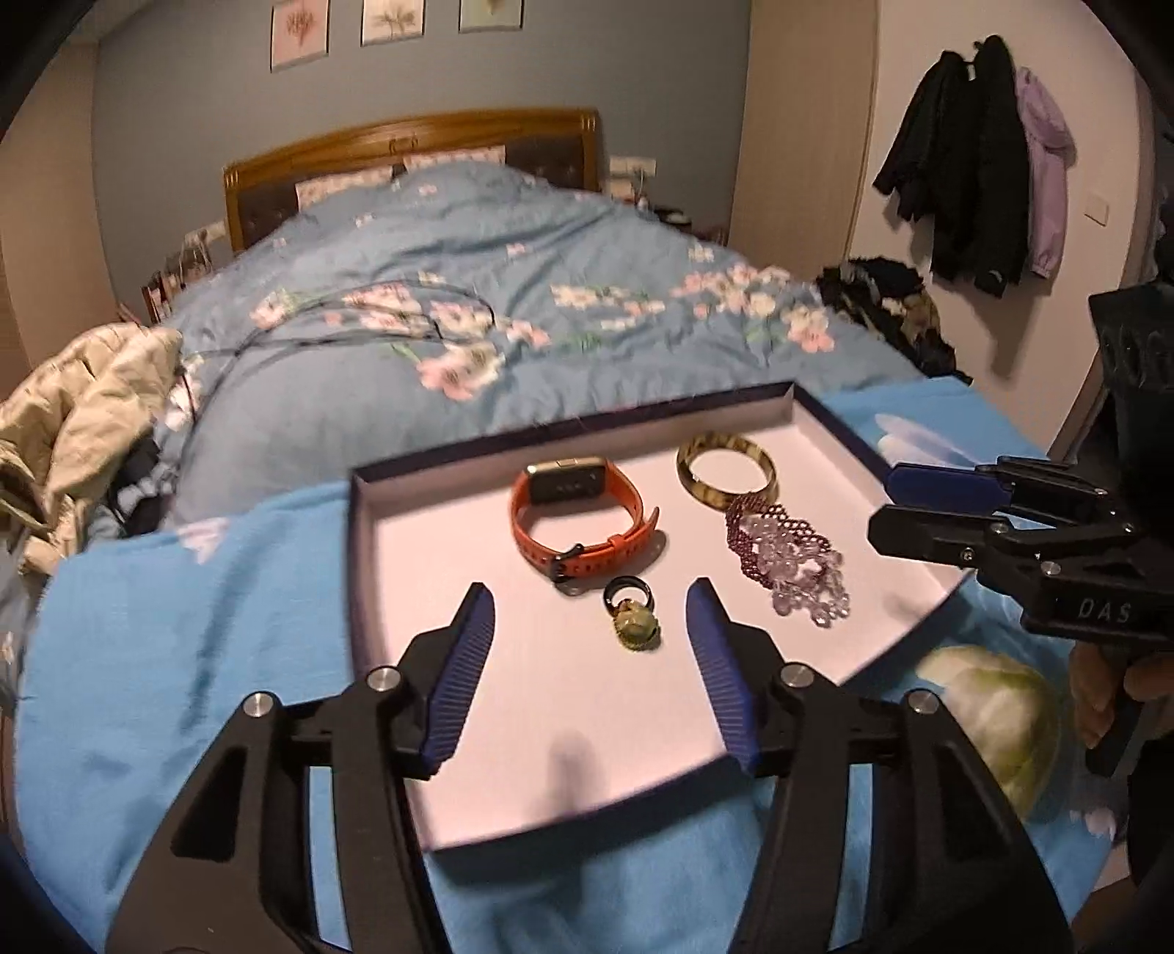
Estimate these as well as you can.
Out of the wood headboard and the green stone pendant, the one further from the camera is the wood headboard.
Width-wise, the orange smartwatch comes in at 3 in.
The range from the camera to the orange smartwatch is 9 in.
